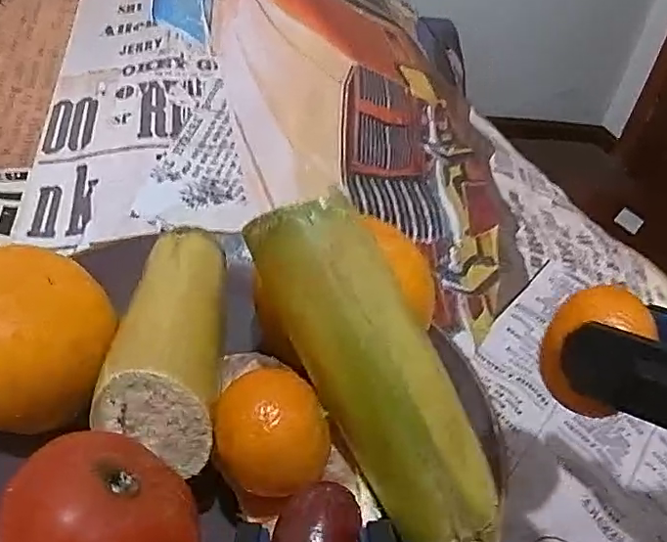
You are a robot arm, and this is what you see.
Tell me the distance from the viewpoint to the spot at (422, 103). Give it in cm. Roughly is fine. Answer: The depth is 42 cm.
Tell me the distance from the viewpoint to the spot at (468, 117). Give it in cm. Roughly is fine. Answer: The depth is 45 cm.
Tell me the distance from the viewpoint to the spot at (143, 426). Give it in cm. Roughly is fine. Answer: The depth is 14 cm.
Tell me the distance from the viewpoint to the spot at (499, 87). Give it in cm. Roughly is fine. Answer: The depth is 177 cm.
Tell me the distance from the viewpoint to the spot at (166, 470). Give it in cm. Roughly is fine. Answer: The depth is 13 cm.
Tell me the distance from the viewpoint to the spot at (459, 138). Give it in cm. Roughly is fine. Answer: The depth is 41 cm.
